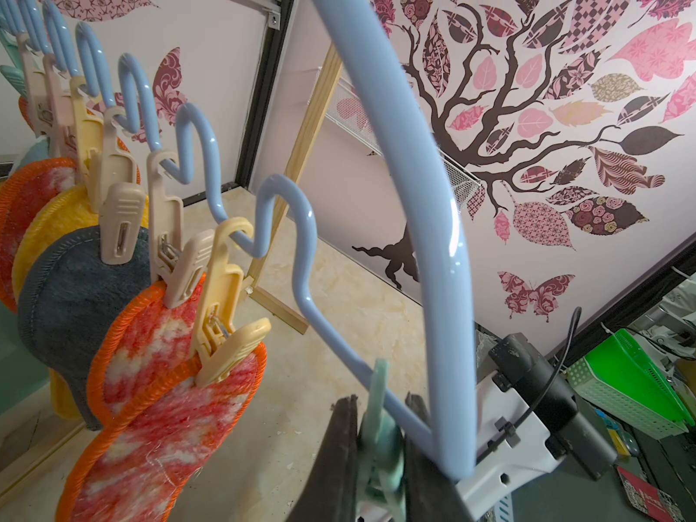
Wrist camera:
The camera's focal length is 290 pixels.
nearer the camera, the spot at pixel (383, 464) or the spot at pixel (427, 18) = The spot at pixel (383, 464)
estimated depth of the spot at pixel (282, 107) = 31.0 inches
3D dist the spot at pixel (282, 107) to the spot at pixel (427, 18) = 16.1 inches
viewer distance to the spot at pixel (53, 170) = 7.2 inches
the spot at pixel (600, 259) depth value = 25.4 inches
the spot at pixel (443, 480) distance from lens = 2.3 inches
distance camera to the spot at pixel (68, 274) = 6.6 inches
